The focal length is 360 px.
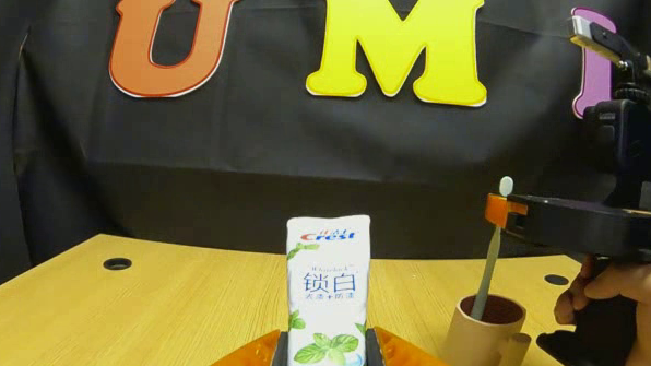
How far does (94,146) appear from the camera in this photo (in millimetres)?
574

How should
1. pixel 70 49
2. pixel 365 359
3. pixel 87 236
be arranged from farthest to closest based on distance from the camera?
pixel 87 236 → pixel 70 49 → pixel 365 359

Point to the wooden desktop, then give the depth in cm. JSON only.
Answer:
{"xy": [93, 326], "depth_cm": 31.9}

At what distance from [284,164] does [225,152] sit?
10.9 centimetres

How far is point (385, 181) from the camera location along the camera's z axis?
2.036ft

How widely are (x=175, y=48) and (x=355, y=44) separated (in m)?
0.343

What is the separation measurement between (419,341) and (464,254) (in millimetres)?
345

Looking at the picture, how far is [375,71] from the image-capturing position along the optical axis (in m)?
0.599

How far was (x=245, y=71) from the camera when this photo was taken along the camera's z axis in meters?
0.597

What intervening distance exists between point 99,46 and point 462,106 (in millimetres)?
734

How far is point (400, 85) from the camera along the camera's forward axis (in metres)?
0.602

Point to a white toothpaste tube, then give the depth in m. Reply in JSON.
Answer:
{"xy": [327, 282], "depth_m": 0.133}

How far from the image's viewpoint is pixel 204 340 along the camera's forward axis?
13.59 inches

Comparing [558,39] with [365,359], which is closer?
[365,359]

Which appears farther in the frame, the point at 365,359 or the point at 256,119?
the point at 256,119

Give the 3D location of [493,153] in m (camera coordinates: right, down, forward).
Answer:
(0.319, -0.065, 0.611)

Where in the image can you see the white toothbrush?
(494, 249)

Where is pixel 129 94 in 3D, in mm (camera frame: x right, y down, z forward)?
(-376, -194, 577)

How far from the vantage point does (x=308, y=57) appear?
60.1cm

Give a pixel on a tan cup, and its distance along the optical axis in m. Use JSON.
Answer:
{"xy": [481, 342], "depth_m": 0.264}

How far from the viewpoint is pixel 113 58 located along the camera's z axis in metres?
0.565
